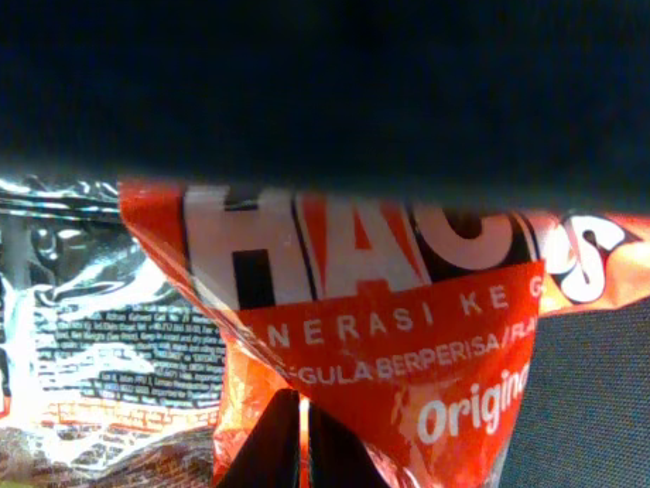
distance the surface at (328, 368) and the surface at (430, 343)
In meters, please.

about 0.021 m

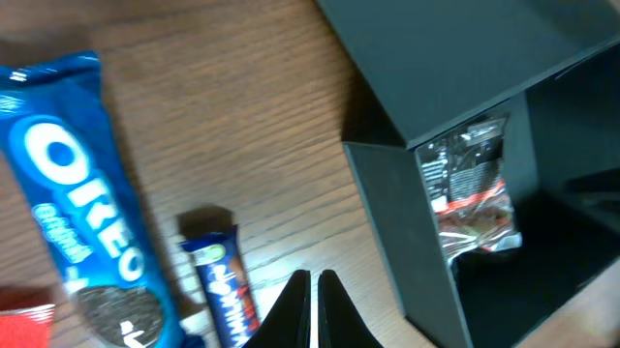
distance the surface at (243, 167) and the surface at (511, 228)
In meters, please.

about 0.243 m

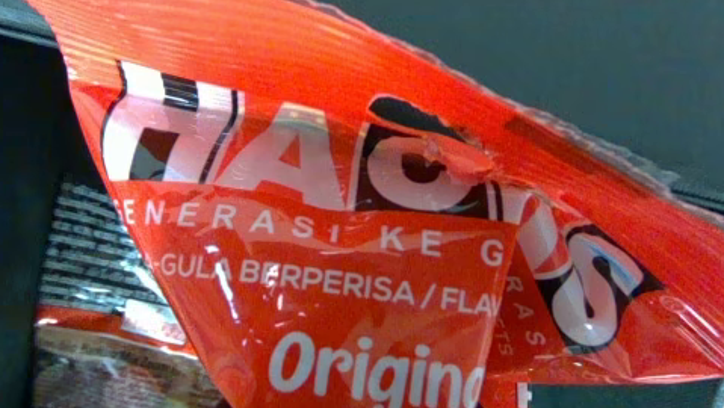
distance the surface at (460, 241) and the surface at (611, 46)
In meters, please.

about 0.076 m

